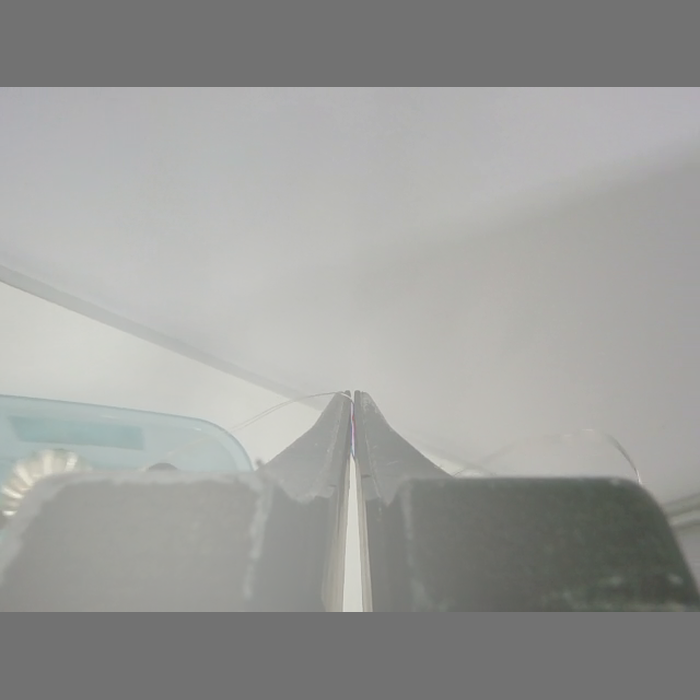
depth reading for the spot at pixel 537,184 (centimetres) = 33.0
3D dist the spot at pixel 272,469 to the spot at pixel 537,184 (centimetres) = 33.1
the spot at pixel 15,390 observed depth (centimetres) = 49.9
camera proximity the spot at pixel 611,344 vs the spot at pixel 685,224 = spot at pixel 685,224
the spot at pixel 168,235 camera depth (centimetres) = 46.7
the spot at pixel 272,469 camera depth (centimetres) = 8.2
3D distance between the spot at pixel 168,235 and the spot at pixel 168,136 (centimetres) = 11.5
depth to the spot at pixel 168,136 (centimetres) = 38.0
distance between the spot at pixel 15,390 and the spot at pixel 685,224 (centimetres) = 69.1
